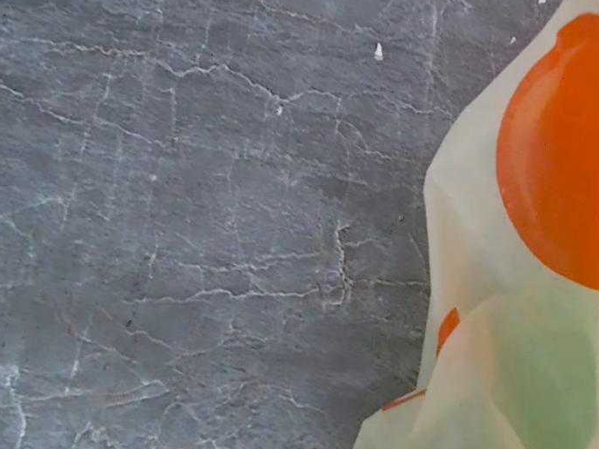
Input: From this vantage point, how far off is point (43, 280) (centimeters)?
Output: Approximately 17.4 centimeters.
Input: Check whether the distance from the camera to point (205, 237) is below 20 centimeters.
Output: Yes
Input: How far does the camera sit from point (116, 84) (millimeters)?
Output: Somewhere near 178 millimeters.
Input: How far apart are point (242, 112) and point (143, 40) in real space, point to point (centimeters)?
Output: The distance is about 3.1 centimeters.
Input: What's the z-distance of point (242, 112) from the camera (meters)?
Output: About 0.174 meters.
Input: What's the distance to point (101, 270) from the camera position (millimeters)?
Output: Around 172 millimeters.
